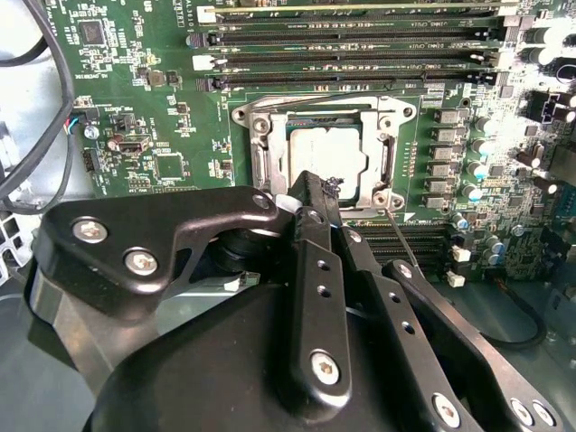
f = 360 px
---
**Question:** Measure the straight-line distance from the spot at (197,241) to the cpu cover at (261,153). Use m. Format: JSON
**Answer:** {"value_m": 0.118}

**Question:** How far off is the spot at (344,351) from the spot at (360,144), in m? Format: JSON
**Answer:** {"value_m": 0.152}

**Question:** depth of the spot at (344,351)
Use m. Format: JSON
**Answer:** {"value_m": 0.069}

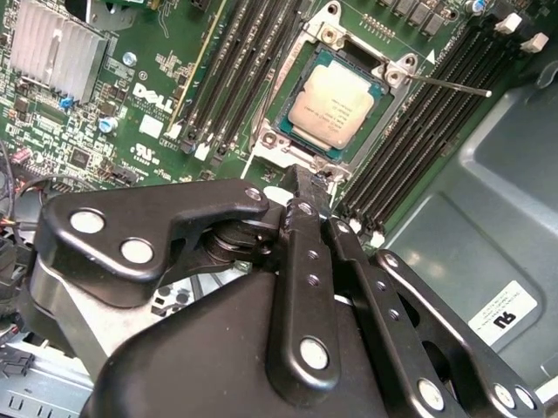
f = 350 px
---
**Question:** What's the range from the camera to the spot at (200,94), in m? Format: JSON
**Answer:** {"value_m": 0.211}

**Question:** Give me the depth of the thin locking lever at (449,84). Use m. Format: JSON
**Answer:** {"value_m": 0.167}

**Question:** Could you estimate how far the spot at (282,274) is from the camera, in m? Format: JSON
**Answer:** {"value_m": 0.084}

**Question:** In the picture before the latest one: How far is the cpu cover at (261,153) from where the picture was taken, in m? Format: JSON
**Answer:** {"value_m": 0.205}

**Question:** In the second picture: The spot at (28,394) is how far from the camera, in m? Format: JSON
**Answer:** {"value_m": 0.222}

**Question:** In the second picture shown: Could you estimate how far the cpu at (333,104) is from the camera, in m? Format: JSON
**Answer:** {"value_m": 0.211}

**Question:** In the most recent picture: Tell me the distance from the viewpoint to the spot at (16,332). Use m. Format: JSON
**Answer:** {"value_m": 0.204}

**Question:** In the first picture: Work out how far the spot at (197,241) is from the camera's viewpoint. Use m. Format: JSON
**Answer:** {"value_m": 0.095}

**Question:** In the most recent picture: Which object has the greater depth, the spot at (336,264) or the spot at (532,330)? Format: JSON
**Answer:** {"value": "spot at (532,330)"}

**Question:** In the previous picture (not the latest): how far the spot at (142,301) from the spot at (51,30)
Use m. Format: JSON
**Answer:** {"value_m": 0.181}

